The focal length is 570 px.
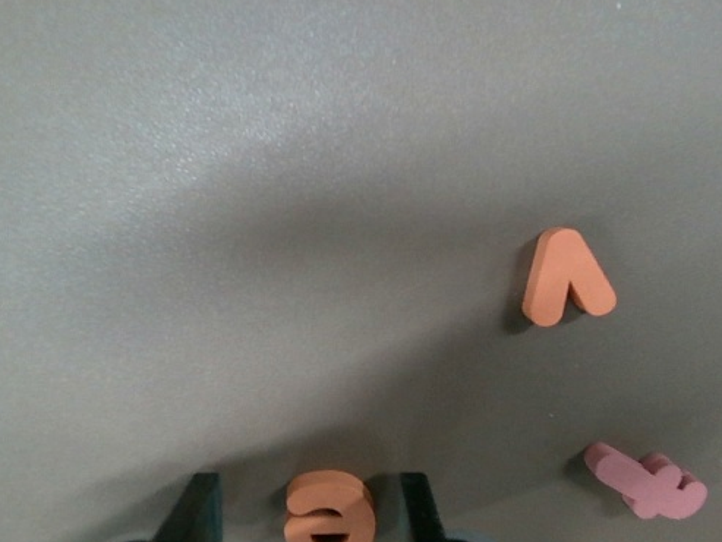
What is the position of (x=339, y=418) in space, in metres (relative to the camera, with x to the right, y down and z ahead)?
(-0.006, 0.040, 0.154)

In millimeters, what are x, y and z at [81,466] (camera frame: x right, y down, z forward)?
(-77, 54, 151)

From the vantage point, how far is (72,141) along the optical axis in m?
0.140

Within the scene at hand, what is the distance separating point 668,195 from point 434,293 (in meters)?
0.067

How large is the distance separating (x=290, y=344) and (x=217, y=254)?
0.031 metres

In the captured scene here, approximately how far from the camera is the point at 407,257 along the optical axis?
150 mm

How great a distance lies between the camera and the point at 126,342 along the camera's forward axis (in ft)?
0.484

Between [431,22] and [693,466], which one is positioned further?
[693,466]

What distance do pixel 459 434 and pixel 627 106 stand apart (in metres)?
0.098

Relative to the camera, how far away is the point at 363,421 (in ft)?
0.509

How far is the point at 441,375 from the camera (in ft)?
0.508

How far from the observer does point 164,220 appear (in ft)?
0.473

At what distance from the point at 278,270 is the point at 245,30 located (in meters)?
0.060

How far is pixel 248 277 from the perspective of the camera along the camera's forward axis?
14.8 centimetres

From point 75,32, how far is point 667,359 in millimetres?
177

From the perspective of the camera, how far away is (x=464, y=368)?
0.155 metres

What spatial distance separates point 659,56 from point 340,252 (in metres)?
0.096

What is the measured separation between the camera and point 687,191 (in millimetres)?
153

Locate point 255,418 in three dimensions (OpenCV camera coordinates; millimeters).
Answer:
(-29, 40, 153)
